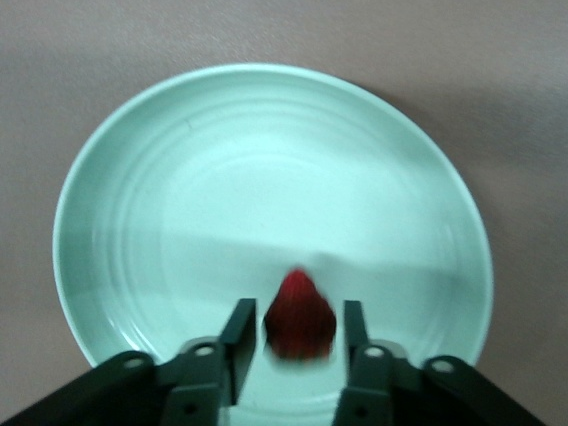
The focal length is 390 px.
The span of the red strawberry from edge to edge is 28 mm.
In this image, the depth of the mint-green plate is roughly 182 mm.
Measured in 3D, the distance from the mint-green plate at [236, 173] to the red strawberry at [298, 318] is 72 mm.
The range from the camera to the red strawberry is 155 mm.
